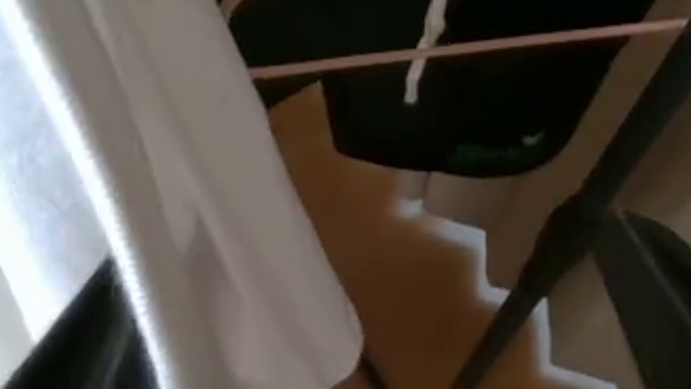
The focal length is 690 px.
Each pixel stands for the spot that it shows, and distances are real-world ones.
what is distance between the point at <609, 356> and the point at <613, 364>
25 mm.
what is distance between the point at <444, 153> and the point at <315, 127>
826 mm.
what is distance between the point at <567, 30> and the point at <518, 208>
681 mm.
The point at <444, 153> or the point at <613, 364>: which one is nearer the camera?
The point at <444, 153>.
